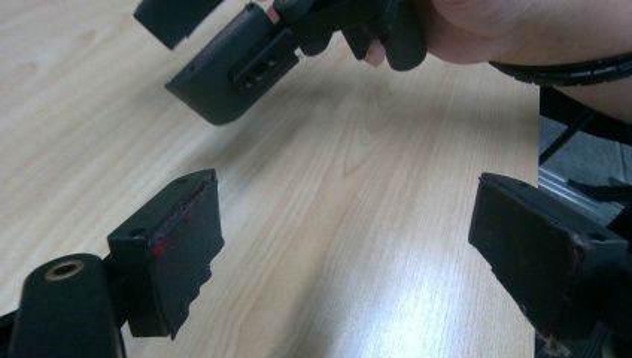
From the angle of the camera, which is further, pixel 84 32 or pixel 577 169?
pixel 577 169

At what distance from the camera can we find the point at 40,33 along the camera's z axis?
0.234m

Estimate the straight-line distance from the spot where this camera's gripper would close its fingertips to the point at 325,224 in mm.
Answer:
72

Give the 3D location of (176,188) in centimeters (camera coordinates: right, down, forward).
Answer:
(-3.6, 0.2, 8.3)

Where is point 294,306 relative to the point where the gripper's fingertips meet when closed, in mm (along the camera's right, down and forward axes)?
(-20, 53, 40)

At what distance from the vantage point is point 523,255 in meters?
0.078

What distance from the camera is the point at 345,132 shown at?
227mm

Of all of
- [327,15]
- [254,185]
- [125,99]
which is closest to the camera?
[327,15]

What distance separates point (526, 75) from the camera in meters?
0.191

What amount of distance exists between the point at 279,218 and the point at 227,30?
0.348 ft

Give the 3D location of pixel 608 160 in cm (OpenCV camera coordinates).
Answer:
(103.9, -6.8, 114.0)

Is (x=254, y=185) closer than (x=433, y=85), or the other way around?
(x=254, y=185)

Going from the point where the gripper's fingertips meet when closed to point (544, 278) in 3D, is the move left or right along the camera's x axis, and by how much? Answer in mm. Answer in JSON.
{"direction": "right", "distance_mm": 41}

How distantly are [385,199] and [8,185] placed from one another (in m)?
0.203

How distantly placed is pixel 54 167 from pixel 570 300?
22.5 centimetres

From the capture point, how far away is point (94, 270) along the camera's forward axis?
5.8 cm

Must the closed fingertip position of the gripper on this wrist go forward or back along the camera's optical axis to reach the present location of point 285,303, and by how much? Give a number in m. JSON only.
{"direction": "forward", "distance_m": 0.041}

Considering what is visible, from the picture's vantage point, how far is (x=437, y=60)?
0.987 ft

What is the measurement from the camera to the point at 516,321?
0.169 metres

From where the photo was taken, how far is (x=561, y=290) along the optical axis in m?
0.067

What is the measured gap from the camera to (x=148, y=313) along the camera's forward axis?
0.064m

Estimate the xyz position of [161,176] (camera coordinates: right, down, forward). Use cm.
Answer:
(-8.7, -0.1, 18.2)

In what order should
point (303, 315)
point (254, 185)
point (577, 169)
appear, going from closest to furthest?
1. point (303, 315)
2. point (254, 185)
3. point (577, 169)

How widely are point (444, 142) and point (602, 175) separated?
121.9cm

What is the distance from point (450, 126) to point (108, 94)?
24.5 cm
